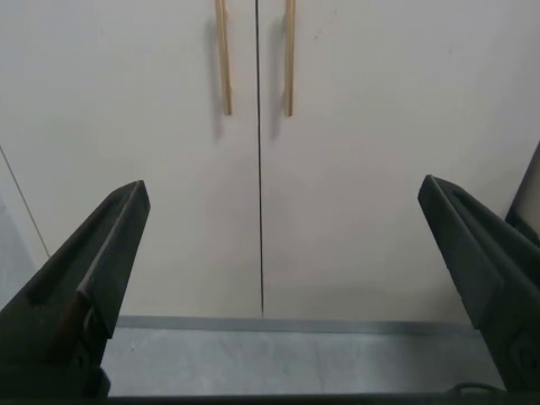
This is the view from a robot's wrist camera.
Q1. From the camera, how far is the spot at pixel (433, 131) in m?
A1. 0.497 metres.

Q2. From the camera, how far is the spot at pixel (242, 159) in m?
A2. 0.525 metres.

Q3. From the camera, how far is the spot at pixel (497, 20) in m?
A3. 0.420 metres.

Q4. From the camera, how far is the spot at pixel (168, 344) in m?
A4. 0.794 metres.

